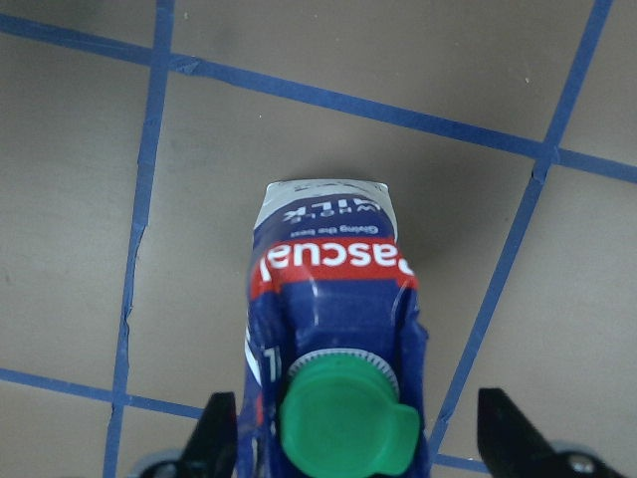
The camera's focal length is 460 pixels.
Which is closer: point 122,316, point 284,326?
Looking at point 122,316 and point 284,326, what sits nearer the lens is point 284,326.
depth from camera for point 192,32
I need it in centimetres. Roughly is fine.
The photo places point 192,32 at a depth of 26 cm.
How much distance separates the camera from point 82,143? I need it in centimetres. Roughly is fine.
By my estimate, point 82,143 is 28 cm from the camera.
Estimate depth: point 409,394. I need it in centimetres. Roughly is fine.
By my estimate, point 409,394 is 12 cm from the camera.
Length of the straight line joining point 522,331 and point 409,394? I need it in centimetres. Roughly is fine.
The segment joining point 522,331 and point 409,394 has a length of 23 cm.
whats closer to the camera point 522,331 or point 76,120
Of point 522,331 and point 76,120, the lower depth value goes to point 76,120.
